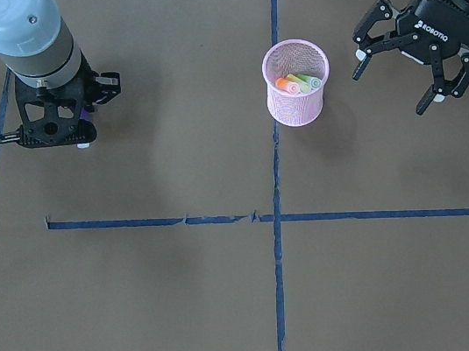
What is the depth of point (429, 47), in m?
0.707
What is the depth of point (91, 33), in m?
0.940
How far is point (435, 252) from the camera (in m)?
0.821
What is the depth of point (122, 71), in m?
0.920
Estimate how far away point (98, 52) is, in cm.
92.8
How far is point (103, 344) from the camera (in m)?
0.755
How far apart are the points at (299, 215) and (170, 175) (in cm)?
19.0
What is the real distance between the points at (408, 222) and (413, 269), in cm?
6.6
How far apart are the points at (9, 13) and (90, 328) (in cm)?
40.7
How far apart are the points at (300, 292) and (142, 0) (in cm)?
53.0
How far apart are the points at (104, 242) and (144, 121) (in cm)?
18.3
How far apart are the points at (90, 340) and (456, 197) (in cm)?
51.8
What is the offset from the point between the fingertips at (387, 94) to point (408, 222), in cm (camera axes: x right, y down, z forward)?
3.7, 17.2, 8.3
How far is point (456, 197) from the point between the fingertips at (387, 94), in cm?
19.9
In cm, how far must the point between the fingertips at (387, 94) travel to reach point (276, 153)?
20.3
